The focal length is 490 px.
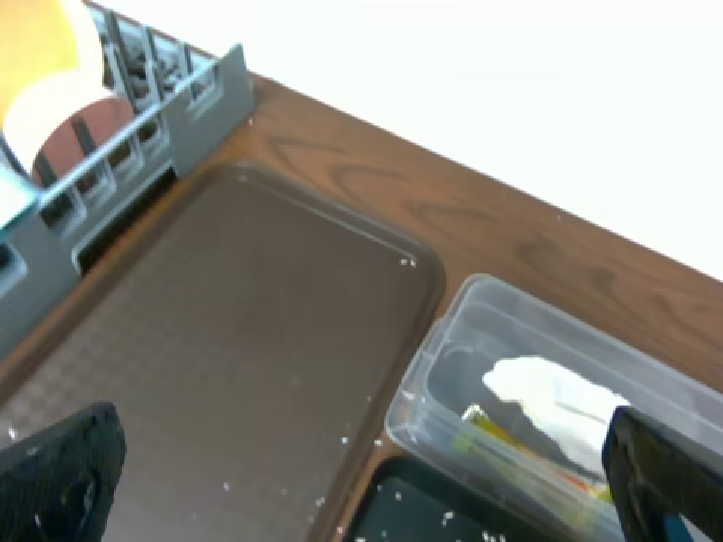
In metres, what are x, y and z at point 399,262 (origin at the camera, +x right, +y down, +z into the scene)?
(0.042, -0.009, 0.535)

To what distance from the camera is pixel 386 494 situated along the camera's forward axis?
1.328ft

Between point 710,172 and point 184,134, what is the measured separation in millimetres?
556

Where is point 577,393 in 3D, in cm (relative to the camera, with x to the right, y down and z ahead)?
(19.3, 11.0, 43.7)

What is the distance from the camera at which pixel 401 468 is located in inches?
16.48

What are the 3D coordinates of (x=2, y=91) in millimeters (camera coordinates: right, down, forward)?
(-352, -176, 470)

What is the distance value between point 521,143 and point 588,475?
361 mm

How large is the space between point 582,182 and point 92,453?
595 mm

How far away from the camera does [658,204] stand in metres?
0.554

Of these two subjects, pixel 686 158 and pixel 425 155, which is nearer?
pixel 686 158

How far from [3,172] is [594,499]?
1.711 ft

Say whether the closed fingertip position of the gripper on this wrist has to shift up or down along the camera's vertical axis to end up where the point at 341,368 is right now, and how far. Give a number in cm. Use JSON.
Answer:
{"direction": "down", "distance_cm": 5.7}

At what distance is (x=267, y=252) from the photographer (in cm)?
51.9

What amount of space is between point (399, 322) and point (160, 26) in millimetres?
555

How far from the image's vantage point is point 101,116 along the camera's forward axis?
0.464 metres

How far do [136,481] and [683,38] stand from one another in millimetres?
596

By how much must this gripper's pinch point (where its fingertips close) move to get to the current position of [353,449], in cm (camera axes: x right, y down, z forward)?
(-0.6, 11.9, 32.7)

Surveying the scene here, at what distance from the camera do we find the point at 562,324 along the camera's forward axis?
0.408 metres

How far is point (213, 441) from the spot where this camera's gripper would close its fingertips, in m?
0.355

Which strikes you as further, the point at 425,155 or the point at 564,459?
the point at 425,155

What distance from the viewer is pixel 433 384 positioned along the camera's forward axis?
45.9 cm

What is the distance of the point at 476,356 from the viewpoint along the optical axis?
1.582 ft

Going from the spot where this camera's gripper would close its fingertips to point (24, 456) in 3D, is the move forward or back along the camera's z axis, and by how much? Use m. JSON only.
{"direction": "back", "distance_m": 0.021}

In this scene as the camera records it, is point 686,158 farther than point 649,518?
Yes

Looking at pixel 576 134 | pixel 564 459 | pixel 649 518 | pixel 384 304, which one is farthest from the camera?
pixel 576 134

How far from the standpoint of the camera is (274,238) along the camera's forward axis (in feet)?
1.739

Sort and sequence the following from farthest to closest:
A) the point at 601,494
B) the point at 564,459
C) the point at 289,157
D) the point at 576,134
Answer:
the point at 289,157 > the point at 576,134 > the point at 564,459 > the point at 601,494
